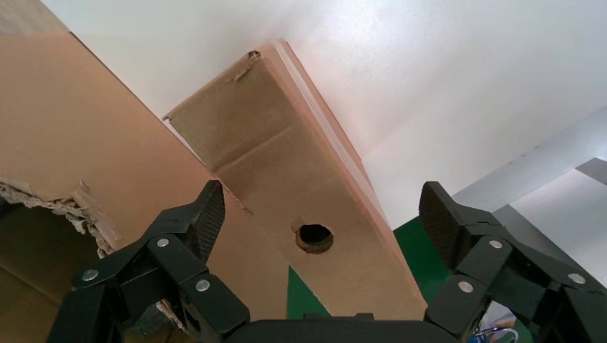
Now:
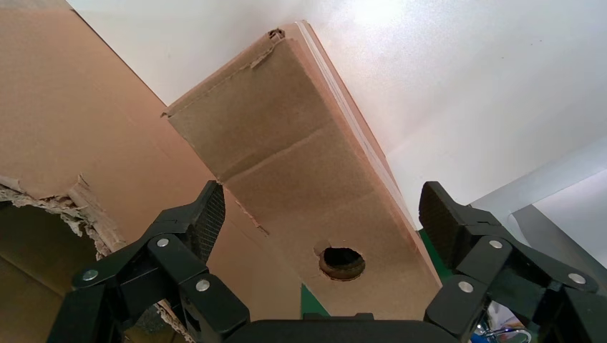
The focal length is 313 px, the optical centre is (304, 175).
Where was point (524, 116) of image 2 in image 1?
[483, 120]
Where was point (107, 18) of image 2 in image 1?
[105, 37]
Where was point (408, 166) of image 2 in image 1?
[382, 167]
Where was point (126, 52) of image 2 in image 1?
[122, 68]
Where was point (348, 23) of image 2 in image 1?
[322, 41]
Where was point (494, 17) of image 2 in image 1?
[449, 34]
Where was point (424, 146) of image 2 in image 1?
[396, 148]
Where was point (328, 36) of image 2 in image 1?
[305, 51]
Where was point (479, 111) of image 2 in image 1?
[443, 116]
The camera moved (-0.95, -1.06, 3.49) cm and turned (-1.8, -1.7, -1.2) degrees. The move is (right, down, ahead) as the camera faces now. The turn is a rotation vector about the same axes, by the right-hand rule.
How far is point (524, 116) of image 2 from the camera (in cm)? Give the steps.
Match in image 1: (483, 120)
Lens distortion: small
With the camera's turn undone = (483, 120) rotated by (1.8, 1.7, 1.2) degrees = (498, 113)
Parallax in x = 498 - 524 = -26 px
Pixels from centre = 498 - 304 = 194 px
Depth = (focal length × move right - pixels from centre × move ahead) / parallax = (313 × (-0.95) - 194 × 3.49) / (-26) = (-297.35 - 677.06) / (-26) = -974.41 / (-26) = 37.5 cm
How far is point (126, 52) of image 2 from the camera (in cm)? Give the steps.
Match in image 1: (122, 68)
Lens distortion: small
With the camera's turn undone = (122, 68) rotated by (1.8, 1.7, 1.2) degrees = (135, 55)
Parallax in x = 135 - 126 = 9 px, too small to triangulate
Estimated depth ≈ 32.2 cm
